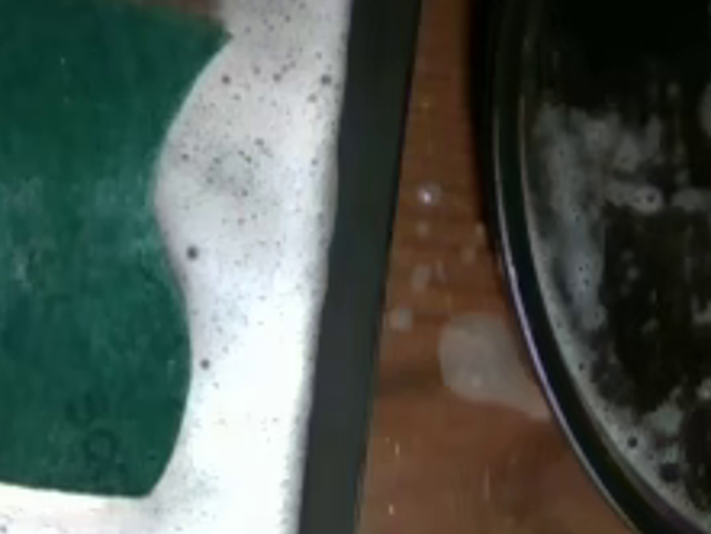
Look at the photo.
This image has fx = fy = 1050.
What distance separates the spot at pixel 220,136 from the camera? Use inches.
10.0 in
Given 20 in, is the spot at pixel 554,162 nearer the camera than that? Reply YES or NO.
YES
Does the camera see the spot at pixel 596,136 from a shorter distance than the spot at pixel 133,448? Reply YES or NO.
NO
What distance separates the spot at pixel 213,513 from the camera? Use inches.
10.4 in
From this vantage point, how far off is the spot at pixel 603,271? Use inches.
12.0 in
